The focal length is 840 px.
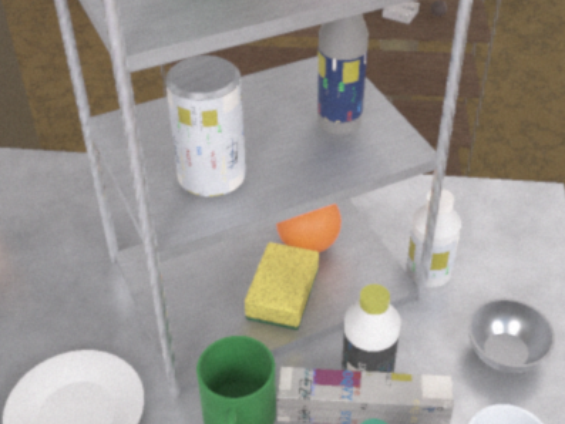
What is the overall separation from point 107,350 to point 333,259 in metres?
0.29

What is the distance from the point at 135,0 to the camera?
0.67 metres

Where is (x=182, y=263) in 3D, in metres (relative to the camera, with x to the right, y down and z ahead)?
(-0.121, 0.063, 1.024)

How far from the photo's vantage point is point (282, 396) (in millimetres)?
852

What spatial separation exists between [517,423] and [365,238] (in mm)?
329

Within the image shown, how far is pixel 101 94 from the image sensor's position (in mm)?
2897

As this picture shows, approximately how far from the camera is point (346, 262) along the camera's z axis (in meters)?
1.02

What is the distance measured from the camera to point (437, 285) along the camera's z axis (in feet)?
3.31

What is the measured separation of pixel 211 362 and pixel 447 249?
0.30 metres

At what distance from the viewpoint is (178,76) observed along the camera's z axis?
73.9 centimetres

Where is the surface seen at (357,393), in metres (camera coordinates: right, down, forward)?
(0.076, 0.184, 0.853)

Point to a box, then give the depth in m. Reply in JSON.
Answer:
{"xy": [365, 397], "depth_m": 0.849}

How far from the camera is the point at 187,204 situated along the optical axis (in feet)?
2.62

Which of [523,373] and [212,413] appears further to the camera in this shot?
[523,373]

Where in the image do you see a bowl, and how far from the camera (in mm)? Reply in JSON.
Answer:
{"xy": [511, 335], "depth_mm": 953}

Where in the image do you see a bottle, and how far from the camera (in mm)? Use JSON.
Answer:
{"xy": [342, 74], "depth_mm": 820}

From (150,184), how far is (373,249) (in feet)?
1.09

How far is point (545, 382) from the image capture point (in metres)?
0.91
